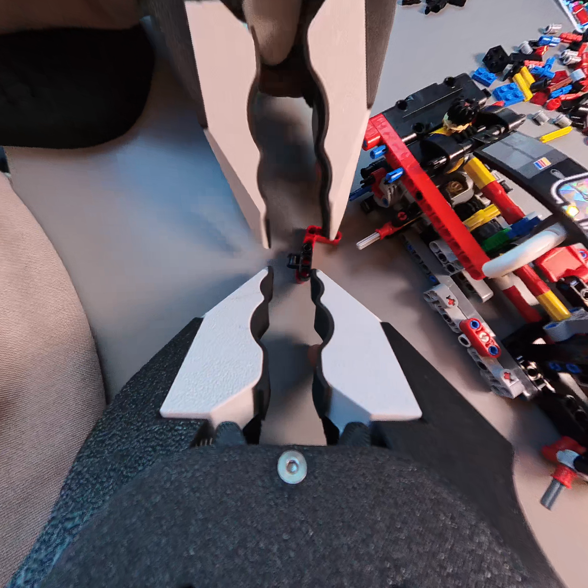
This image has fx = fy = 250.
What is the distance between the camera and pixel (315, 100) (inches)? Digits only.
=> 4.8
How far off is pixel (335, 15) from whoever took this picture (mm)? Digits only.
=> 99
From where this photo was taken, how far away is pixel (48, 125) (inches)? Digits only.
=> 6.8
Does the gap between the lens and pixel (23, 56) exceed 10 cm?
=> yes
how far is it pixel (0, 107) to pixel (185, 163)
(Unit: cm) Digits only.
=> 12.9
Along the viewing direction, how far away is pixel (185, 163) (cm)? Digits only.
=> 18.3
